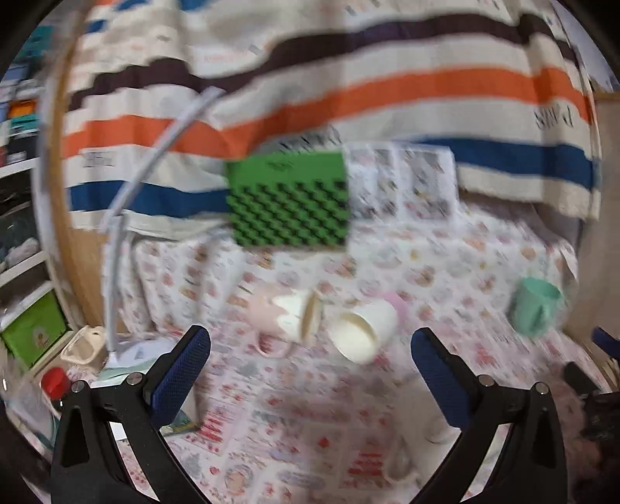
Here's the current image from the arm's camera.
**Depth-wise, which is further back, the surface at column 130, row 135 or the surface at column 341, row 409?**
the surface at column 130, row 135

**How far does the surface at column 223, row 372 lie from the point of view of this shot? No need to be exact.**
~29 cm

**If you measured from the camera, would the bench at column 295, row 419 or the surface at column 507, row 249 be closer?**
the bench at column 295, row 419

**depth check: the surface at column 415, row 401 beyond the surface at column 347, row 220?**
no

**How far away does the surface at column 443, row 238 sit from the point where this was shot? No need to be exact.**
~34 cm

**If you stretched a string from the surface at column 347, row 220 straight to the bench at column 295, row 419, how long would it be? No need to be exact.**
~26 cm

**I'd like to know the distance between the surface at column 341, row 409 and the surface at column 443, row 238. No need to be exact.**
~29 cm

**Estimate how far the surface at column 415, row 401 lies from the surface at column 507, row 249 in the physical scene. No need to be exact.**
~29 cm

